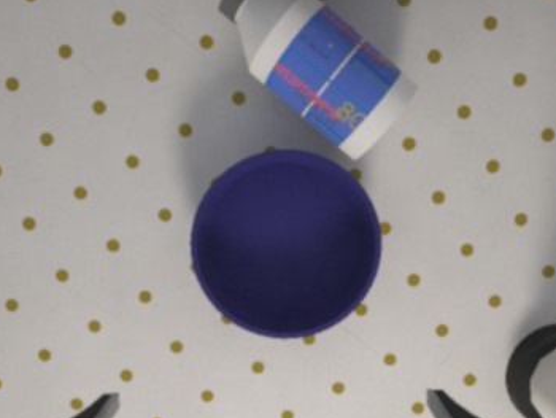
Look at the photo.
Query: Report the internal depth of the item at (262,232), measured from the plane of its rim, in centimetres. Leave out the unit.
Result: 3.6
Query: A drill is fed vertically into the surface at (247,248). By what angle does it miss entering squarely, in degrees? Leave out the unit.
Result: 0
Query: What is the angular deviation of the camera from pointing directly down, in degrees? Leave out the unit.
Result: 5
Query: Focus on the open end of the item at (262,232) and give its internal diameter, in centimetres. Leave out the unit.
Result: 12.9
